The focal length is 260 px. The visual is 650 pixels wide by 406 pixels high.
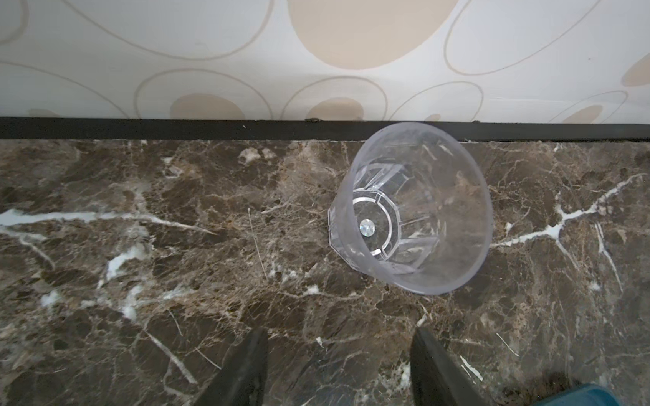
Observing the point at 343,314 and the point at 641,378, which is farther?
the point at 641,378

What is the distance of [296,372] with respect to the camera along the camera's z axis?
0.184 meters

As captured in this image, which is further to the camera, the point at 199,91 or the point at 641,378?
the point at 641,378

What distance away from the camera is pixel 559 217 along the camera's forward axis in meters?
0.262

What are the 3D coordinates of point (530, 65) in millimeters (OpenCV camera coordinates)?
(185, -116, 218)

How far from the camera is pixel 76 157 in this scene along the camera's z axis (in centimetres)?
18.5

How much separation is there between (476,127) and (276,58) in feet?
0.759

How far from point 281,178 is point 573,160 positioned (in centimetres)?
33.5

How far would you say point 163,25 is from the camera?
0.148 meters

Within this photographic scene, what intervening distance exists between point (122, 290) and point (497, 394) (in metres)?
0.290

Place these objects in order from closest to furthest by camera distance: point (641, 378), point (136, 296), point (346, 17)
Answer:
point (346, 17) → point (136, 296) → point (641, 378)

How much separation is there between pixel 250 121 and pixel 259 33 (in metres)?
0.083

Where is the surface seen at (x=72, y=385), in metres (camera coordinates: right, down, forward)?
(-0.145, 0.099, 0.161)

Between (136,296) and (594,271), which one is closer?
(136,296)

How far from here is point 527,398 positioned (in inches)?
8.42

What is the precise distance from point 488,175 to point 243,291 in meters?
0.248

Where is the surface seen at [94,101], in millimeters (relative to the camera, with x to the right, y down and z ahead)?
(-166, -69, 195)

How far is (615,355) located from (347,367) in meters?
0.274

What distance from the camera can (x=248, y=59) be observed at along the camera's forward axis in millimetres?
178

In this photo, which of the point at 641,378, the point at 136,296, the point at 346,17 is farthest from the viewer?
the point at 641,378

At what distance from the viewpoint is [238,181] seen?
20.3cm

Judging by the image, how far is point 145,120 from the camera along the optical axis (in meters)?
0.216

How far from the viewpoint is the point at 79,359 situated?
0.538 ft
